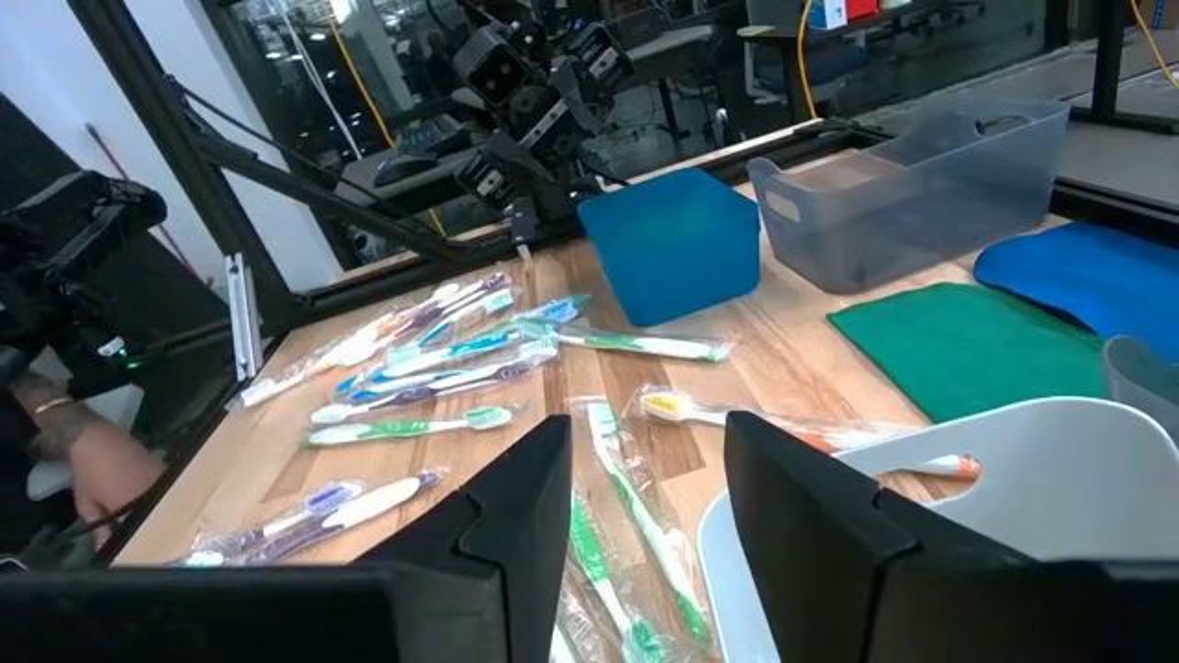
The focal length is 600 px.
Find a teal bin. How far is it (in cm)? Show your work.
Position in the image: (669, 249)
Opposite edges: (602, 268), (758, 216)
Span in pixels = sqrt((758 - 602)^2 + (268 - 216)^2) = 164 px
Actual span: about 12.5 cm
Depth = focal length * actual span / span in pixels = 600 * 12.5 / 164 = 45.7 cm
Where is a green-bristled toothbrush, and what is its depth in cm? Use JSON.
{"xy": [632, 634], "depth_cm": 24.4}
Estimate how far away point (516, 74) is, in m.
0.514
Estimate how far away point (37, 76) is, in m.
2.467
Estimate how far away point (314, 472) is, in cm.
42.4
